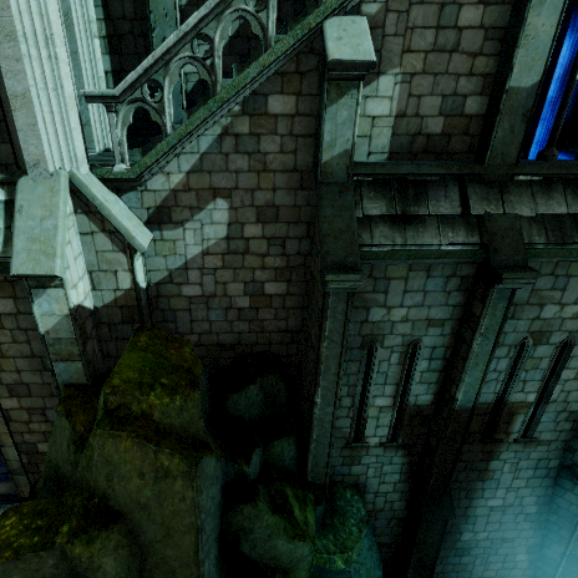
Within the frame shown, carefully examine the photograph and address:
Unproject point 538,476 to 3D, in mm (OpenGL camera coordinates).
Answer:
(6746, -5159, -11190)

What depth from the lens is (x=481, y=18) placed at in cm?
739

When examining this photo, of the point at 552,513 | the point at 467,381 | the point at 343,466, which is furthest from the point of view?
the point at 552,513

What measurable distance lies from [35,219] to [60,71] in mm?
2353

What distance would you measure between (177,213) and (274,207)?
6.48 feet

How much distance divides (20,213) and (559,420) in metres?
12.7

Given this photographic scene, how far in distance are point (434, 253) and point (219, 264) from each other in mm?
4273

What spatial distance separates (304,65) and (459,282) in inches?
197

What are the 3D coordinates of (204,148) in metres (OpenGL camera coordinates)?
(-1.62, 2.61, -7.61)

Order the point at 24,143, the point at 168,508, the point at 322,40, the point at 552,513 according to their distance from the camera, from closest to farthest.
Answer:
1. the point at 168,508
2. the point at 24,143
3. the point at 322,40
4. the point at 552,513

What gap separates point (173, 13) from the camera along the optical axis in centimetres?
857

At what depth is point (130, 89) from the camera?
6.92 meters

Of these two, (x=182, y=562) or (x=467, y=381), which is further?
(x=467, y=381)

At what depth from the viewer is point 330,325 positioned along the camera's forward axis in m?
7.76

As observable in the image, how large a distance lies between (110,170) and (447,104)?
6359 millimetres

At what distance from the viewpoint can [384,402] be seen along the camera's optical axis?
31.1 ft

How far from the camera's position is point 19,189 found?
639cm

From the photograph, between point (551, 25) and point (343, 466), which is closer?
point (551, 25)

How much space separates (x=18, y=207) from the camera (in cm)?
632

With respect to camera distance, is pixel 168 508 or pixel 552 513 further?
pixel 552 513

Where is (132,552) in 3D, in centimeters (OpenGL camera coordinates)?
(-239, -403, -562)

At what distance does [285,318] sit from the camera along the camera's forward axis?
9353mm

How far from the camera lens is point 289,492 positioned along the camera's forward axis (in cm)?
792
